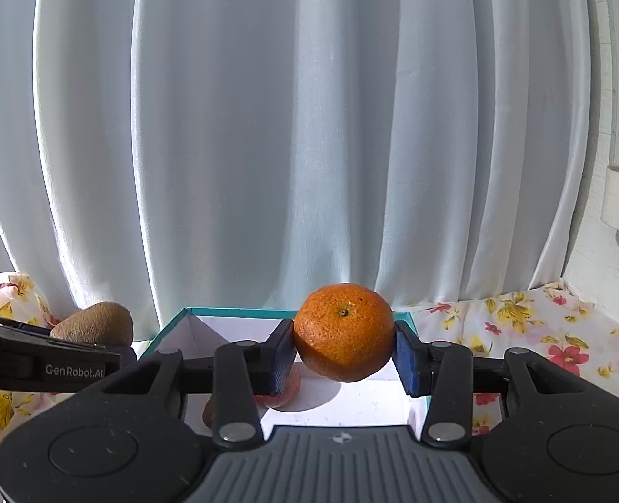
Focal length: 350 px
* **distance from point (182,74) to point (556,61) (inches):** 22
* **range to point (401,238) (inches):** 20
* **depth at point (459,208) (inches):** 19
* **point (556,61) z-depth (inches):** 16
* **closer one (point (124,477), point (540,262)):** point (124,477)
